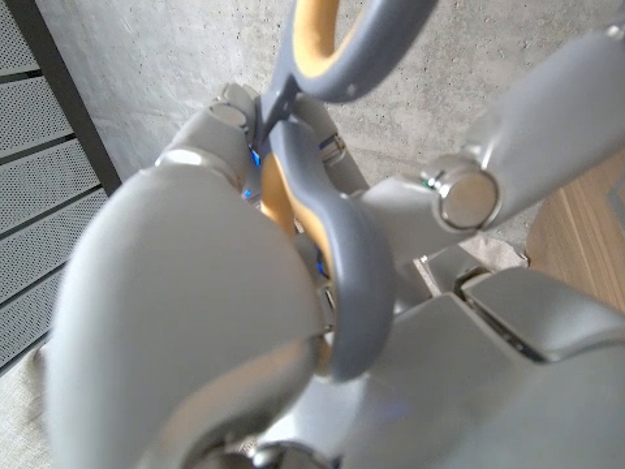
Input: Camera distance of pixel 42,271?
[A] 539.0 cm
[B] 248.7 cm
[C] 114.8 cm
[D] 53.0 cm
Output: [C] 114.8 cm
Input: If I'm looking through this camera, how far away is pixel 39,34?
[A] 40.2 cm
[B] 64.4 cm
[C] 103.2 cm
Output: [C] 103.2 cm
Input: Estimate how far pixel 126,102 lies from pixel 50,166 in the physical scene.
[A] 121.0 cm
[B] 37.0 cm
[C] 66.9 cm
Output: [B] 37.0 cm
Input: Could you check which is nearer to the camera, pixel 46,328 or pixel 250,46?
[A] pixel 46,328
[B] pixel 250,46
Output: [B] pixel 250,46
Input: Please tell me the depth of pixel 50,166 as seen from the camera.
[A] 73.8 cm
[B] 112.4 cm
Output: [B] 112.4 cm
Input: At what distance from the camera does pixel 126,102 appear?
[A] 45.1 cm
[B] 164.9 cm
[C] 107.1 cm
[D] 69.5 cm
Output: [C] 107.1 cm
